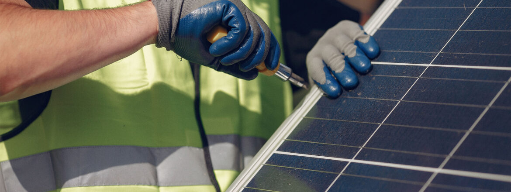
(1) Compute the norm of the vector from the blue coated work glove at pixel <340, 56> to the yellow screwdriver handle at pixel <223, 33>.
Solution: 0.163 meters
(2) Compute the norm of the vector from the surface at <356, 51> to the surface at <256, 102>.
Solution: 0.188 meters
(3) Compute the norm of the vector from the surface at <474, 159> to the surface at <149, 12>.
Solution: 0.377 meters
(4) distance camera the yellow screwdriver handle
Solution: 0.557 meters
